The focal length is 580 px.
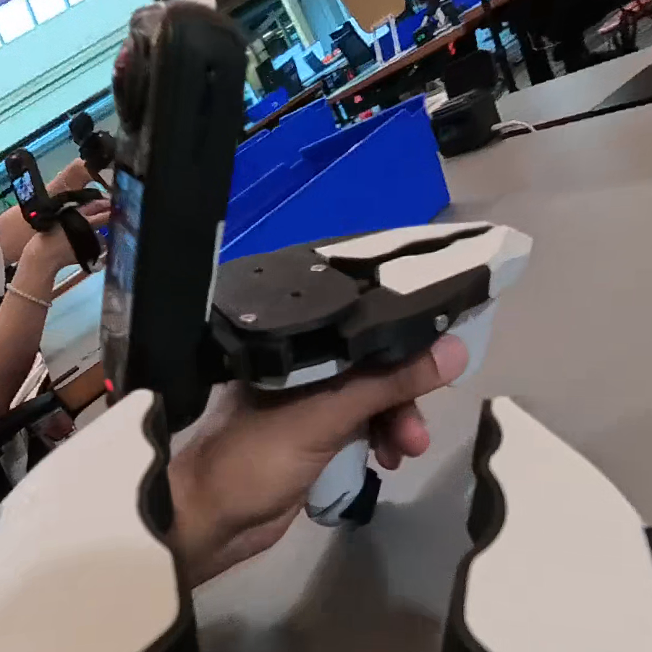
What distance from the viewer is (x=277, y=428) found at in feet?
0.692

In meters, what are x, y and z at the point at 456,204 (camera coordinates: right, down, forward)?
(0.128, -0.112, 0.610)

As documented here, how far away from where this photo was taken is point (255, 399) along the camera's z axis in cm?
21.7

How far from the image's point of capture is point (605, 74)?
73.4cm

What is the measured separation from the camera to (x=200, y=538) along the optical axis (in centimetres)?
21.9

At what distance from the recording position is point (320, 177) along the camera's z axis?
20.06 inches

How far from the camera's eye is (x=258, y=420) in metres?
0.213

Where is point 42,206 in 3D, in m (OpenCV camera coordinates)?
(-0.428, -0.167, 0.921)

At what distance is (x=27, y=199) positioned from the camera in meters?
0.914

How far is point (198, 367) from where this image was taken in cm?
18.5

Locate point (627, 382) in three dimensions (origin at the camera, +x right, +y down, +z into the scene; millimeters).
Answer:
(134, 28, 260)

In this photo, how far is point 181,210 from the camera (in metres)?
0.166
